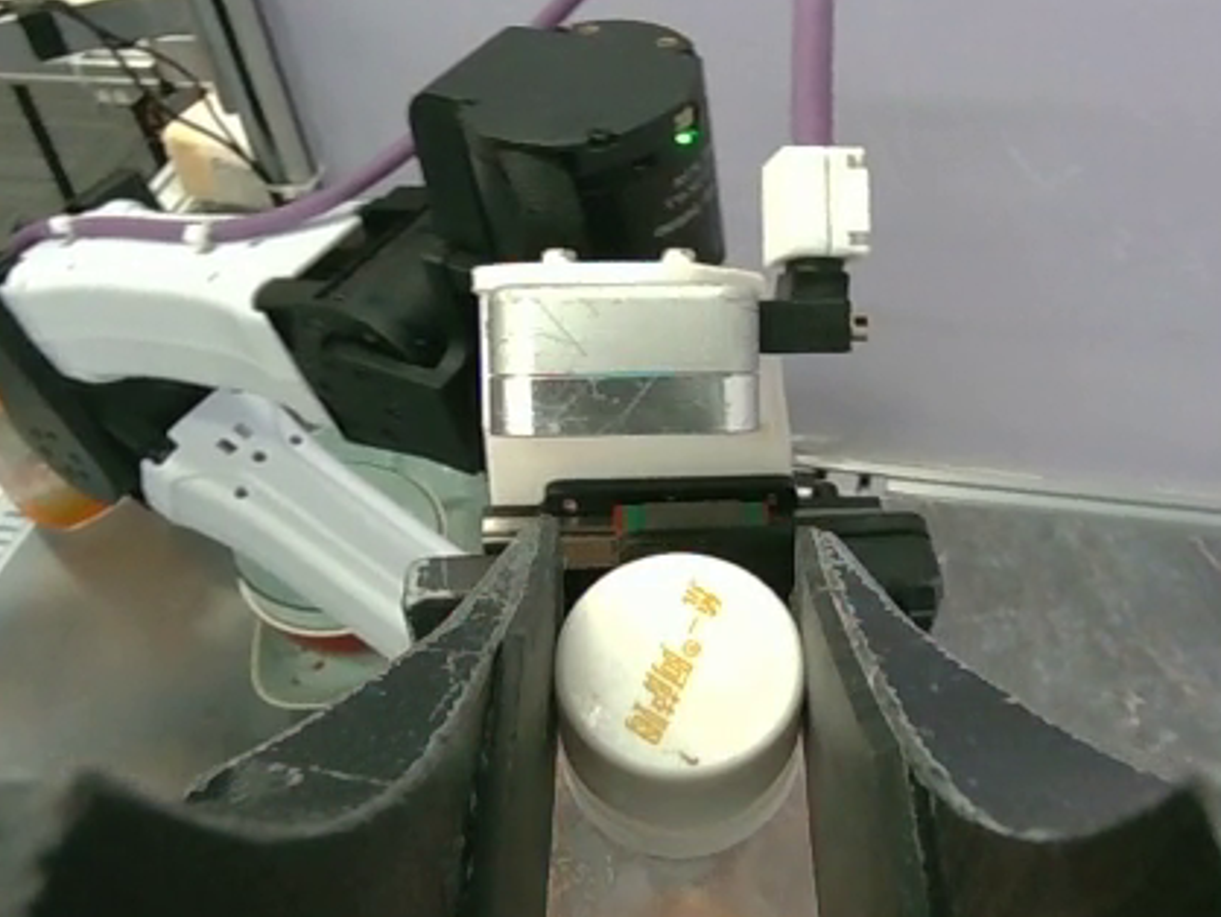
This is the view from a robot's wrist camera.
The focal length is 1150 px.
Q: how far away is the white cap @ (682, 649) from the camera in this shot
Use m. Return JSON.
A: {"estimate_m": 0.11}
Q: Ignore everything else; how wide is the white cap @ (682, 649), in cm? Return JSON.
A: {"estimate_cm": 2}
